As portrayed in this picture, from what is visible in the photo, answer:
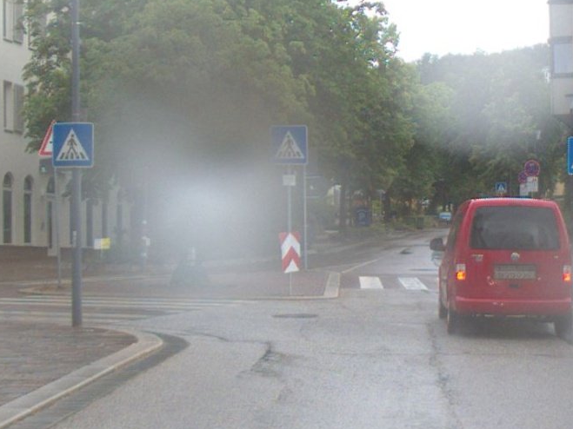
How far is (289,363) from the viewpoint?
15076 millimetres

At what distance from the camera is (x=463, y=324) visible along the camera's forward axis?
60.9 ft

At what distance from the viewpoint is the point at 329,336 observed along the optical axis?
18806 mm

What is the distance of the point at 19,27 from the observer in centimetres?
4350

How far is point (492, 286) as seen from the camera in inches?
726

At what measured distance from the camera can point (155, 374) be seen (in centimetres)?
1408

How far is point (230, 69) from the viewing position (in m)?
29.9

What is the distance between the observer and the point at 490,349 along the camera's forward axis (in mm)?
16995
